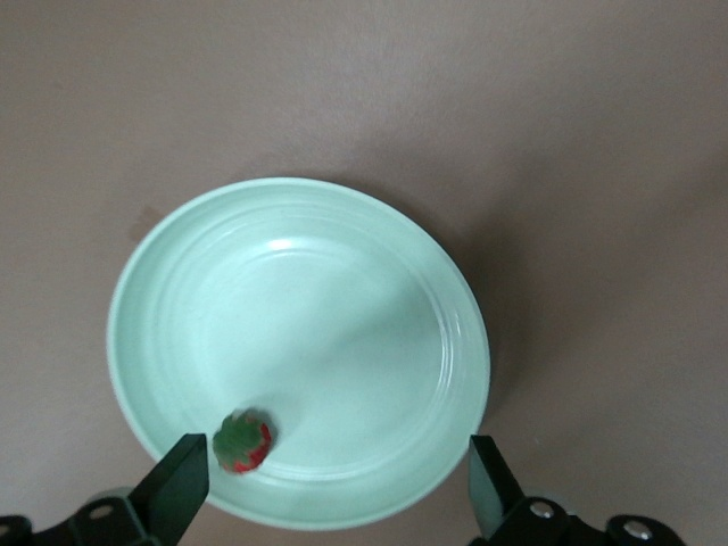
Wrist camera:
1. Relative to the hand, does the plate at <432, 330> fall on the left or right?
right
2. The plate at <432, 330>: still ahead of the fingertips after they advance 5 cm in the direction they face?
yes
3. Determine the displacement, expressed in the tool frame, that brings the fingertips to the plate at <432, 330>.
4.5 cm right; 2.8 cm up; 7.3 cm forward
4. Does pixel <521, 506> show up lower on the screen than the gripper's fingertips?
yes
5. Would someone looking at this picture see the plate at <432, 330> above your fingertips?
yes
